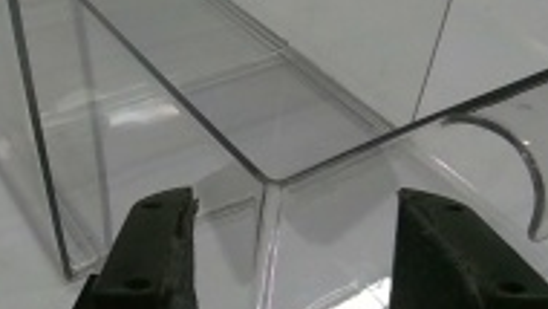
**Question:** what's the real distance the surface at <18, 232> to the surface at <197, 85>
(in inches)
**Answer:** 4.3

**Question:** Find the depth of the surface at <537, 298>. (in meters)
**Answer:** 0.073

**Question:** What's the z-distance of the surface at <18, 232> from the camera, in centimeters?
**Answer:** 21.0

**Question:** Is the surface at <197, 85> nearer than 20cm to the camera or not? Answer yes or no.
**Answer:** no

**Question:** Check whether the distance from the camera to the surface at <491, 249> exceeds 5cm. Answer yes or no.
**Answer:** yes

